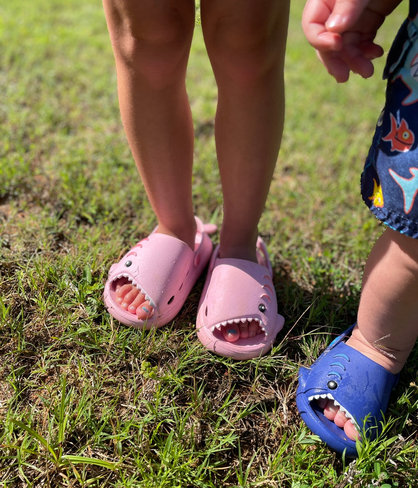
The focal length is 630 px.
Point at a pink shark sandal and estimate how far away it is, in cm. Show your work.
Location: (239, 304)
Endpoints: (234, 358), (258, 237)
Span in the image = √((258 - 234)² + (358 - 237)²) = 123 px
True span ≈ 14.1 cm
Depth = focal length × true span / span in the image = 630 × 14.1 / 123 = 72.2 cm
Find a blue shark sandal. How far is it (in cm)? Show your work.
Location: (344, 392)
Endpoints: (334, 450), (354, 324)
Span in the image = √((354 - 334)² + (450 - 324)²) = 128 px
True span ≈ 13.4 cm
Depth = focal length × true span / span in the image = 630 × 13.4 / 128 = 66.0 cm
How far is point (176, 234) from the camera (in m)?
0.774
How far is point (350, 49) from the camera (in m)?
0.577
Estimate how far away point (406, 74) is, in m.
0.567
